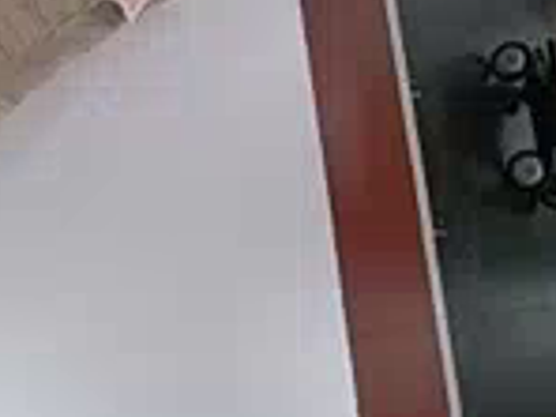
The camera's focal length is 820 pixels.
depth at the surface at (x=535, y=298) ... 4.1 metres
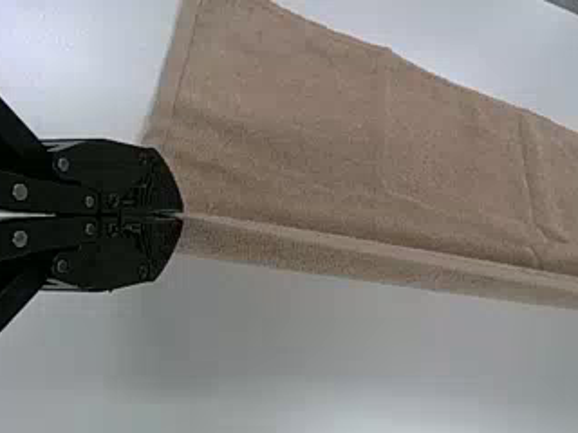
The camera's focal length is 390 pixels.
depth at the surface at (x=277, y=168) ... 0.3 metres
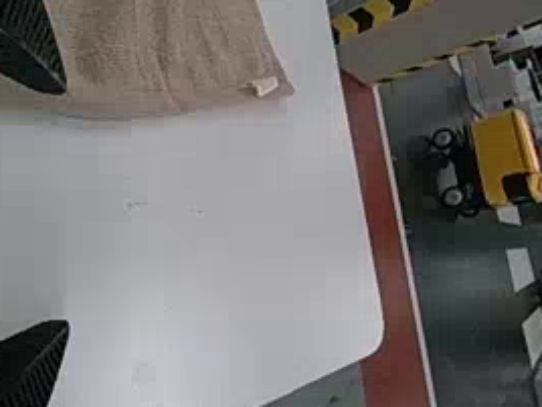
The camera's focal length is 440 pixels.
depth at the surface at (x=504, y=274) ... 5.5 metres
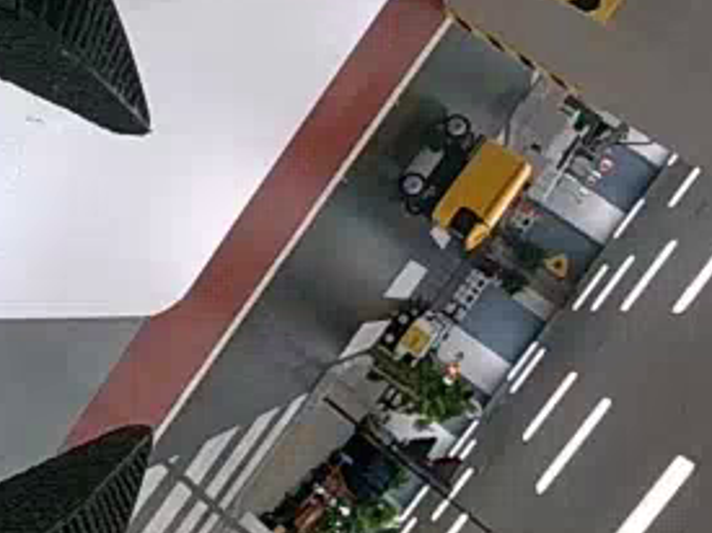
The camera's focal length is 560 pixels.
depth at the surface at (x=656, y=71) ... 2.1 metres
